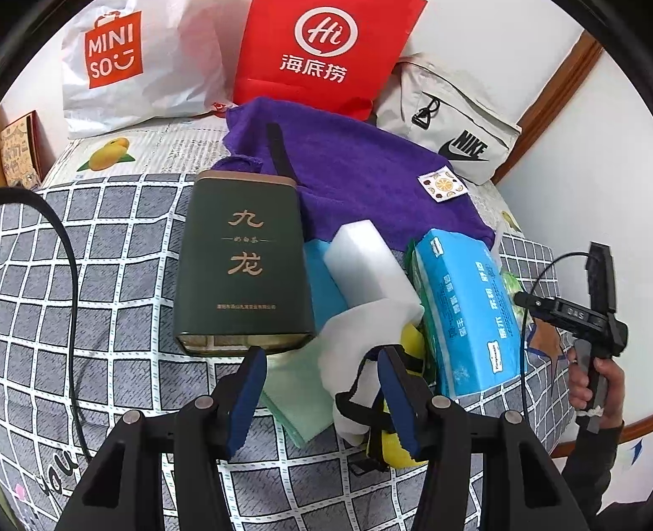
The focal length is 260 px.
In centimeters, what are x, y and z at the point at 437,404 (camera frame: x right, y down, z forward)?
(3.6, 4.4, 6.8)

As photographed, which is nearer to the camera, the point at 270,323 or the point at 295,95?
the point at 270,323

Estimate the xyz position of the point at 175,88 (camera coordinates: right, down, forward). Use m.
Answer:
(-0.191, -0.235, 0.231)

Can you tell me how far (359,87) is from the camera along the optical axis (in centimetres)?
33.3

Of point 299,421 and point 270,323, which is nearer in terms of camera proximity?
point 270,323

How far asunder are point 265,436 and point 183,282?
4.42 inches

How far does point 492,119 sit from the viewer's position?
1.253 ft

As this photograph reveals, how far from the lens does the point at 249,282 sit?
134 mm

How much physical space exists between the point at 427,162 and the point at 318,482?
45.4cm

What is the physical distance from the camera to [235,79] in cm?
31.0

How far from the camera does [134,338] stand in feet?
0.46

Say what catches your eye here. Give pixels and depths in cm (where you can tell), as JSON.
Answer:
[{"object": "checked bedspread", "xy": [96, 289]}, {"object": "dark green tin", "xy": [242, 264], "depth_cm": 13.8}, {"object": "white Miniso bag", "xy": [130, 66]}, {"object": "crumpled white cloth", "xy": [360, 331], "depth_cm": 15.2}, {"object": "white foam block", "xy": [368, 264], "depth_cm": 18.4}, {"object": "light green cloth", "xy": [296, 398], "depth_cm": 15.6}]

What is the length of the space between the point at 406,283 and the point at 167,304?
17.8 centimetres

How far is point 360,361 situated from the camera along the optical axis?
0.464 feet

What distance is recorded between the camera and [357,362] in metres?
0.14

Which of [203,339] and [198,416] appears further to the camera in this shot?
[203,339]

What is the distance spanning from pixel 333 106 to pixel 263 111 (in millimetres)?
120

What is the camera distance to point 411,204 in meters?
0.33
